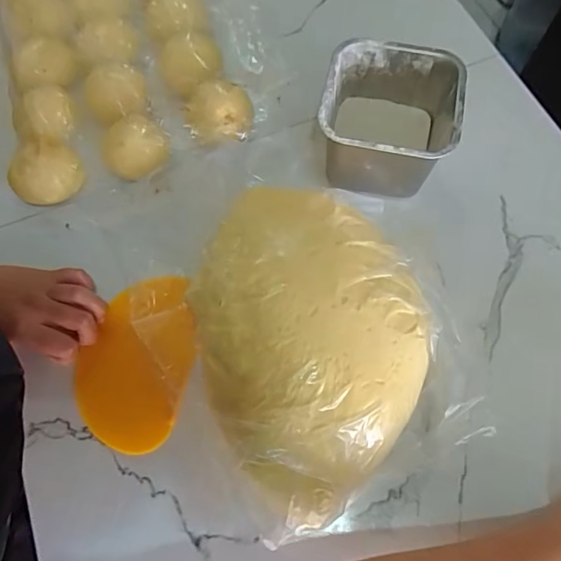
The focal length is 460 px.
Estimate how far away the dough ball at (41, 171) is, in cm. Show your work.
Endpoints: (7, 174), (85, 174)
True span ≈ 7.6 cm
Span in the image = 85 − 7 = 78 px
Depth = focal length × true span / span in the image = 460 × 7.6 / 78 = 44.8 cm
